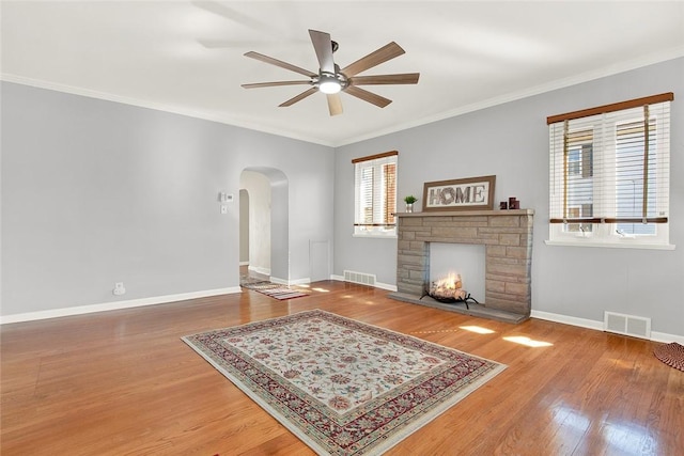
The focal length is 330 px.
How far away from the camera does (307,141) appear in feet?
21.6

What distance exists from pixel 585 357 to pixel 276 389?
2.68m

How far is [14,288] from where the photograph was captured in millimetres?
3852

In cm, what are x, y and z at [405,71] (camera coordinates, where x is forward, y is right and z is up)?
(366, 70, 173)

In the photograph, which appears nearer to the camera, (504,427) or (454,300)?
(504,427)

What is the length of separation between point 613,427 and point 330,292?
165 inches

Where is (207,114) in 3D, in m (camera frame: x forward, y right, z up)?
(5.18, -2.09, 1.77)

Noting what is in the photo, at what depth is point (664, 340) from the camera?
3.27 m

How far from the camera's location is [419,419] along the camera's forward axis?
201 centimetres

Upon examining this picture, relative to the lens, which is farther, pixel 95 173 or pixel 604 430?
pixel 95 173

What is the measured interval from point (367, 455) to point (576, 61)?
4.10m

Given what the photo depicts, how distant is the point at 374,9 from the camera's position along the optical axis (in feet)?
8.52

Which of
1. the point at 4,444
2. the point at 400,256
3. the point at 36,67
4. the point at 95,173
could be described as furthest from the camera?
the point at 400,256

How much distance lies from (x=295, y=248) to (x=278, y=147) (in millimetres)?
1920

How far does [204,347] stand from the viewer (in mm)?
3119

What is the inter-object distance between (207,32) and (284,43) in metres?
0.67

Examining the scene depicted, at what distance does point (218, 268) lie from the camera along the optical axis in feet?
17.7

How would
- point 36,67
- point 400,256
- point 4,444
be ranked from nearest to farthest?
point 4,444, point 36,67, point 400,256

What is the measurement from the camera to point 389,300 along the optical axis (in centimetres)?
511

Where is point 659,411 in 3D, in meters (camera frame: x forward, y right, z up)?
(2.09, 2.00, -1.16)

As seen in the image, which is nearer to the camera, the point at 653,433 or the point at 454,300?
the point at 653,433

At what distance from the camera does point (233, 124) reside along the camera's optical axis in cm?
552

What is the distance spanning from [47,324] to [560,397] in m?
5.12
